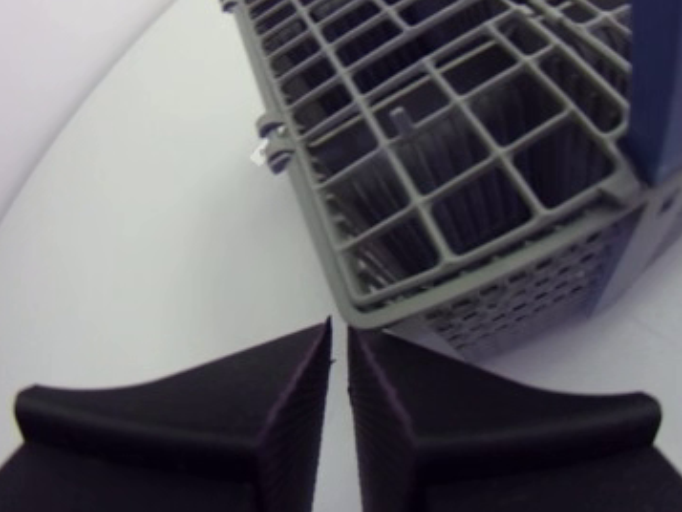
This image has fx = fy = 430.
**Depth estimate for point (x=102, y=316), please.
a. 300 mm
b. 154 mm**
a.

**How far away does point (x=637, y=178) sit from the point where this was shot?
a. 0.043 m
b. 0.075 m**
b.

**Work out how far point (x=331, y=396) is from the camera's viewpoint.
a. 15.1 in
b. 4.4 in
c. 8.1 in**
c.

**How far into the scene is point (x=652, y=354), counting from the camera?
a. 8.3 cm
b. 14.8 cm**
b.

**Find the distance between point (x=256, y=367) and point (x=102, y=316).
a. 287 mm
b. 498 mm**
a.

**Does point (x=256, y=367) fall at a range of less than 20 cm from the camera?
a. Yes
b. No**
a.

